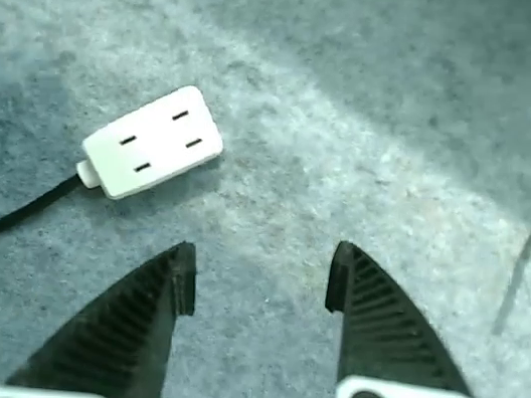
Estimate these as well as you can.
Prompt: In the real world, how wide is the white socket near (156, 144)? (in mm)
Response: 29 millimetres

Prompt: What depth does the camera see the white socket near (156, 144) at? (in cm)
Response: 17.2 centimetres

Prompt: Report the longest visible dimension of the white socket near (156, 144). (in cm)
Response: 5.9 centimetres

